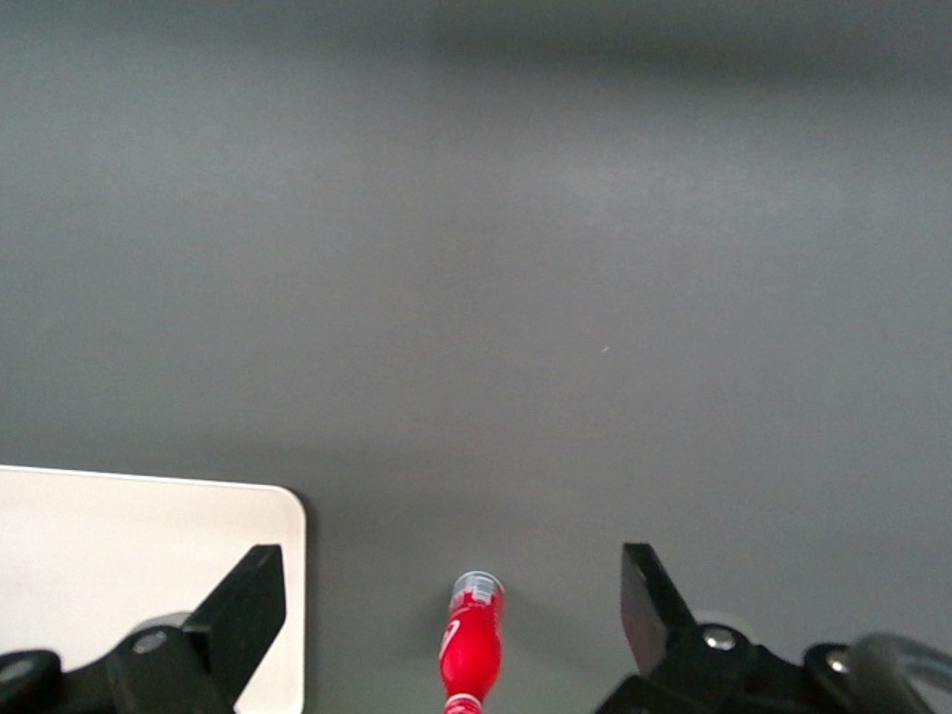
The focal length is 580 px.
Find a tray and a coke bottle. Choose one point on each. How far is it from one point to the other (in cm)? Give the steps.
Tray: at (134, 574), depth ≈ 59.2 cm
Coke bottle: at (473, 643), depth ≈ 46.7 cm
Gap in the image plane ≈ 35.6 cm
Depth gap = 59.2 − 46.7 = 12.5 cm
Total distance = √(gap in the image plane² + depth gap²) = √(35.6² + 12.5²) = 37.7 cm
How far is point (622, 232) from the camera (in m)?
0.54
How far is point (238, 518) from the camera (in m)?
0.59
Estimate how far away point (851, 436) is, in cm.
54.6
